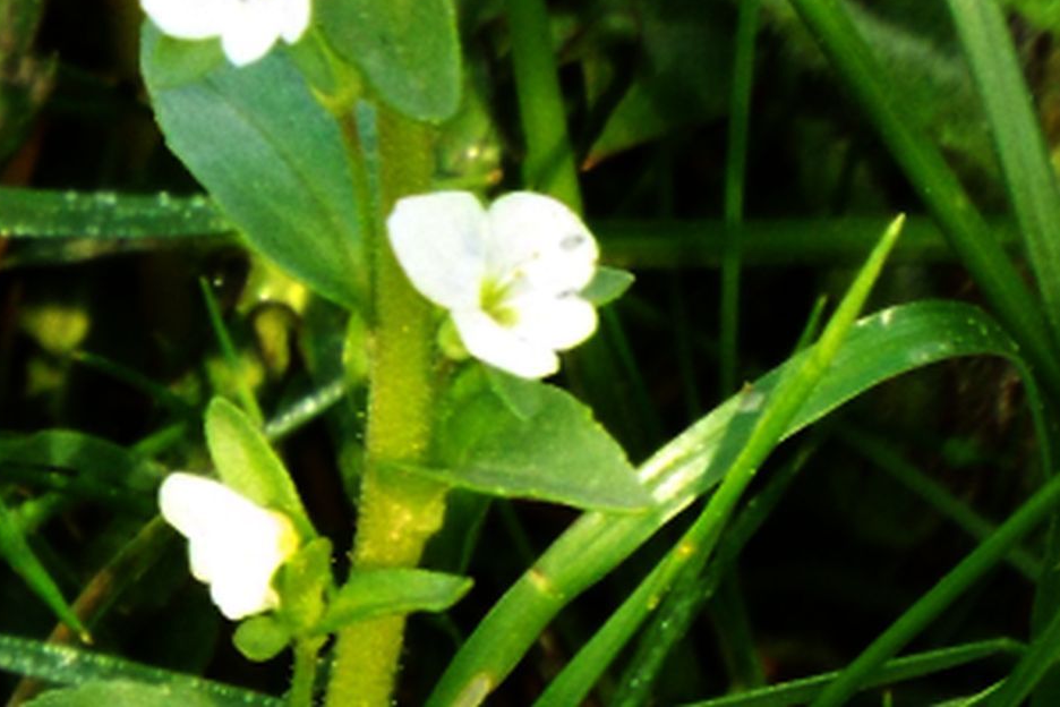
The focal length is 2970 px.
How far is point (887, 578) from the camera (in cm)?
12.5
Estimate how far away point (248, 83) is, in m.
0.10
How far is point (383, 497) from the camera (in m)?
0.09
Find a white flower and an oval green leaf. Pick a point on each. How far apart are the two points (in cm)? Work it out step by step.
White flower: pixel (502, 273), depth: about 8.7 cm
Oval green leaf: pixel (265, 160), depth: about 9.6 cm
Gap across the image: about 0.8 cm
Depth gap = 9.6 - 8.7 = 0.9 cm
Distance = sqrt(gap across the image^2 + depth gap^2) = sqrt(0.8^2 + 0.9^2) = 1.2 cm
